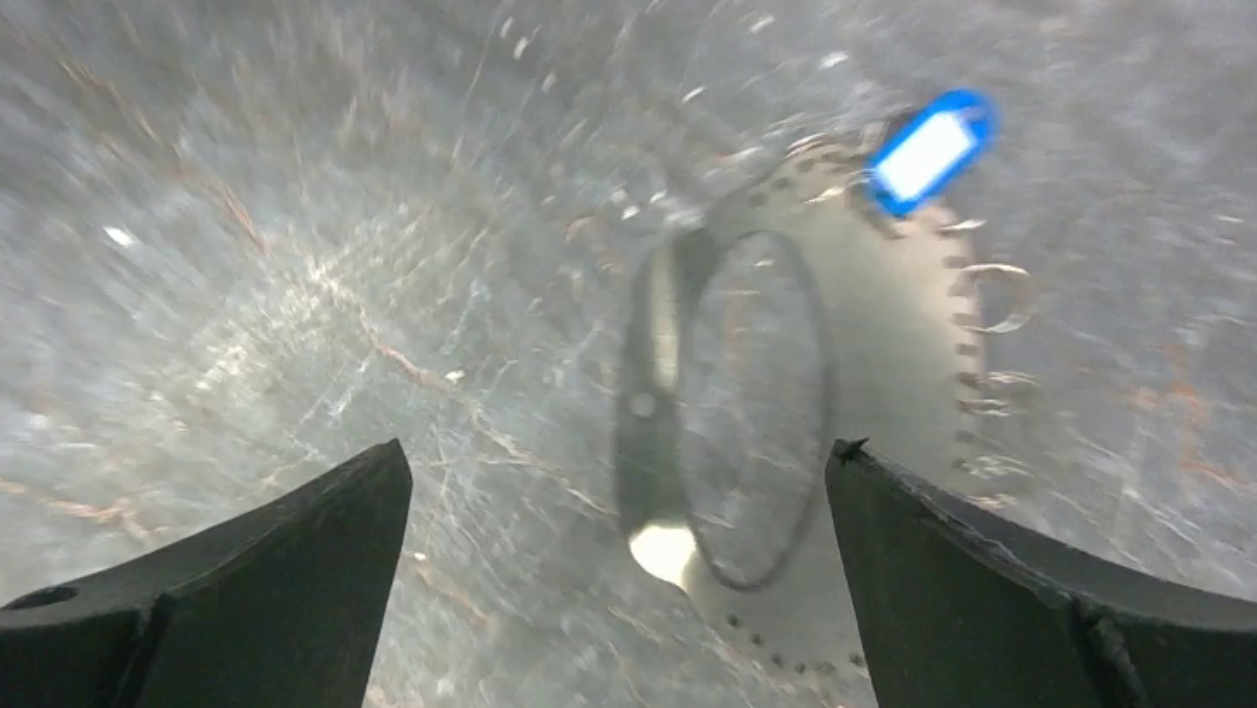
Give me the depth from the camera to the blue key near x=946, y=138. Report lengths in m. 0.229 m
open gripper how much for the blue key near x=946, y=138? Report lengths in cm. 2.2 cm
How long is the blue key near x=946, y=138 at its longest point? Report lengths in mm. 49 mm
